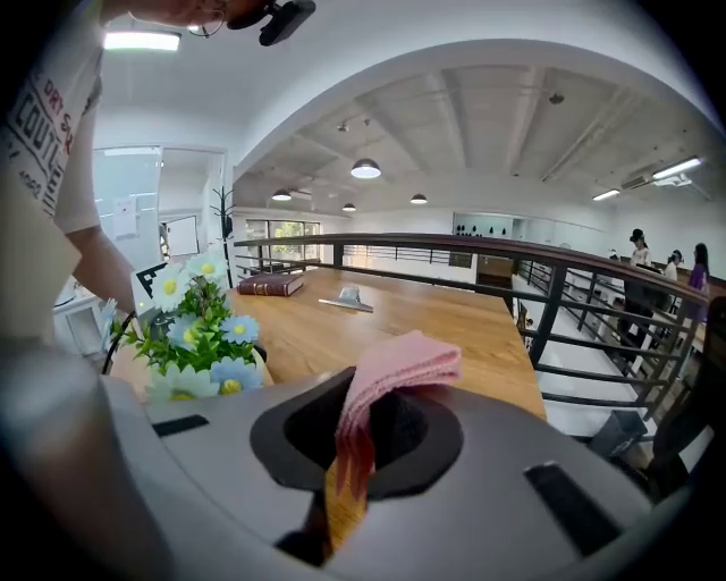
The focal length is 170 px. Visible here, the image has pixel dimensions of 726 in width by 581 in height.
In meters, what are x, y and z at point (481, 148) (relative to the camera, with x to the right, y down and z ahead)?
(3.005, -3.514, 3.152)

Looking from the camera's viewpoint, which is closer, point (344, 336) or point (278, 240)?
point (344, 336)

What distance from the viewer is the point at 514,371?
229 millimetres

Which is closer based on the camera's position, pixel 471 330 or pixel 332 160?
pixel 471 330

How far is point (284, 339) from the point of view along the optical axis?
33.5 centimetres

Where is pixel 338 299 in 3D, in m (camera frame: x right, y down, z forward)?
(-0.078, 0.041, 0.533)

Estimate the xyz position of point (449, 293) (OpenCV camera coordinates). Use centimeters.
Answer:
(35.3, 3.0, 66.1)

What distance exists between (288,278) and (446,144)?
16.642 feet

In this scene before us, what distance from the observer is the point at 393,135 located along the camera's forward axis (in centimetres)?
328.1

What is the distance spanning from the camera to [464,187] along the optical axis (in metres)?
4.68

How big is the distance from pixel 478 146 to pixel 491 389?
5422mm

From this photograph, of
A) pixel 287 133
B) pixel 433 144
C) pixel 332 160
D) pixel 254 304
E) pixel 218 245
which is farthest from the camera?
pixel 332 160

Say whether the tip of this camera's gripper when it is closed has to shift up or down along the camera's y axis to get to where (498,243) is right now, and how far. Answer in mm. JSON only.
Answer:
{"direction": "up", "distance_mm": 241}

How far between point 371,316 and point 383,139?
4680 millimetres

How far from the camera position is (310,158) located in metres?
3.96

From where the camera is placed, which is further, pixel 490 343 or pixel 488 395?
pixel 490 343

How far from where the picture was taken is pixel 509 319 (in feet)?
1.37

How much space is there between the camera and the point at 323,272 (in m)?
0.97

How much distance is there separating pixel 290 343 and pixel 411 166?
234.55 inches

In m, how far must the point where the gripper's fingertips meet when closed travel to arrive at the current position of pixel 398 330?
0.29

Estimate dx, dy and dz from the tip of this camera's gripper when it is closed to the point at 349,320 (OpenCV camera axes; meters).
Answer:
(-0.027, 0.034, 0.321)

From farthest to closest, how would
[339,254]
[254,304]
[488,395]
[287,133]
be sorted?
[287,133], [339,254], [254,304], [488,395]

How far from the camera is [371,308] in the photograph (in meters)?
0.50

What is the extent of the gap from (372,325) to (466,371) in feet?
0.75

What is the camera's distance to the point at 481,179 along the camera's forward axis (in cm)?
427.4

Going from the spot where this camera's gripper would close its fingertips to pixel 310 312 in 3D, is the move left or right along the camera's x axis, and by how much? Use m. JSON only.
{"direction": "left", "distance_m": 0.142}

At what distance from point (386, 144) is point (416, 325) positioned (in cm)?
488.8
